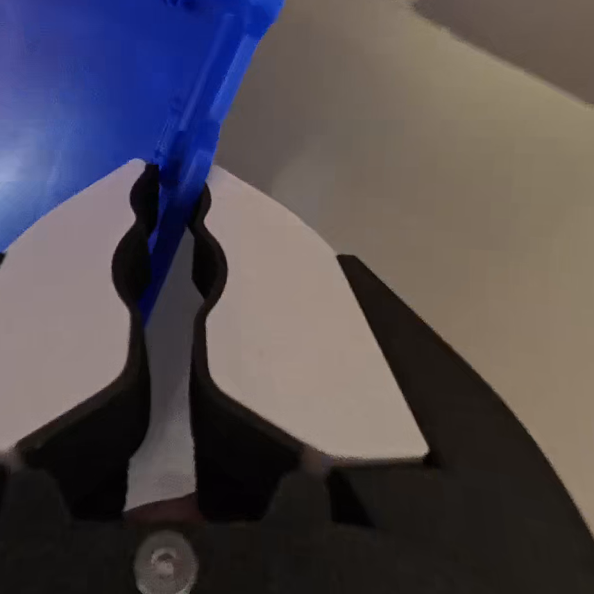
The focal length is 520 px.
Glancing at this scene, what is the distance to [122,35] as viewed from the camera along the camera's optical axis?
0.17 m

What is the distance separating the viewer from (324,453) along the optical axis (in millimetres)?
70

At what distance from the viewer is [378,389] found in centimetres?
7.9

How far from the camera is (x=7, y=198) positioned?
0.20 meters

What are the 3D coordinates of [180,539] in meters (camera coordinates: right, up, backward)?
(-0.013, -0.024, -0.055)

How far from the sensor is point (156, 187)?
0.400 ft

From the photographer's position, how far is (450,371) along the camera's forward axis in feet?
0.28

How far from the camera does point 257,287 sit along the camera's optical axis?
0.09 metres

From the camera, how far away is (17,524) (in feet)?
0.18

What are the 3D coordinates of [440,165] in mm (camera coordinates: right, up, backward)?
(54, 55, -220)

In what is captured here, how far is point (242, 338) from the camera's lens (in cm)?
8.1
